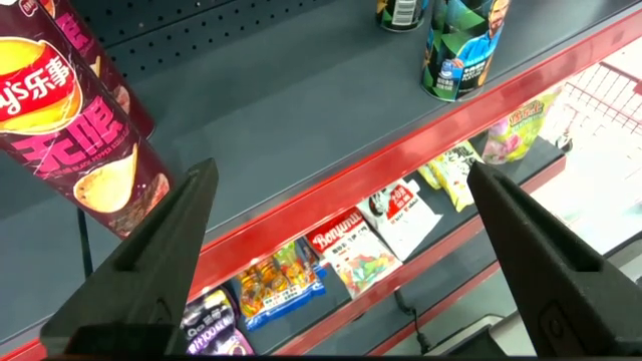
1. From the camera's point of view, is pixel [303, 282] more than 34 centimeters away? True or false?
true
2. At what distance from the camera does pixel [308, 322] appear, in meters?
0.61 meters
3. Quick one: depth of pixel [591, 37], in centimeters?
39 centimeters
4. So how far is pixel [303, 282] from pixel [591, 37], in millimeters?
561 millimeters
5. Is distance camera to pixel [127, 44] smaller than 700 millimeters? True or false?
true
